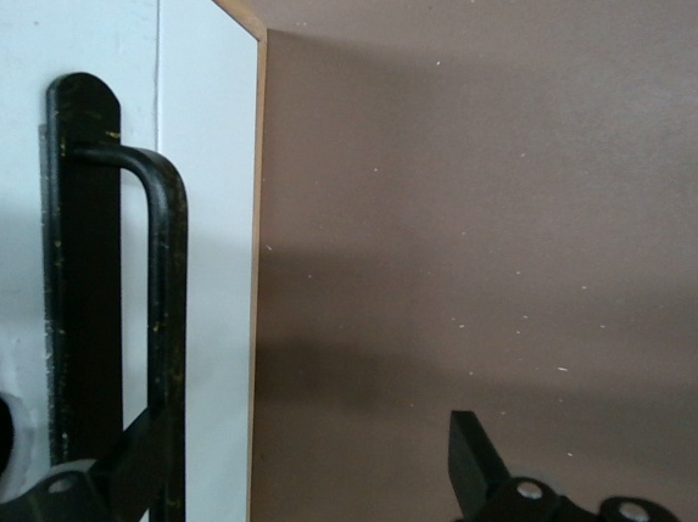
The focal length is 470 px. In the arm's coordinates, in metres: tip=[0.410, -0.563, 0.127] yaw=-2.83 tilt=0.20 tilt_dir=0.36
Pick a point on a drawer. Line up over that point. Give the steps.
Drawer: pixel (210, 267)
Where the gripper would land: (369, 337)
Gap right in the picture ~ -0.072 m
Gap up in the picture ~ 0.051 m
Picture right, in the arm's axes = (cos(yaw), sin(yaw)) = (cos(-2.83), sin(-2.83)) = (-0.952, -0.307)
Picture up, in the arm's axes = (-sin(yaw), cos(yaw)) = (0.307, -0.952)
Move = gap right * picture right + gap up * picture up = -0.072 * (-0.952, -0.307) + 0.051 * (0.307, -0.952) = (0.084, -0.026) m
Goal = tip + move = (0.410, -0.563) + (0.084, -0.026) = (0.494, -0.589) m
Length of the move = sqrt(0.084**2 + (-0.026)**2) = 0.088 m
Lined up before the move (within 0.02 m)? 0.088 >= 0.02, so no
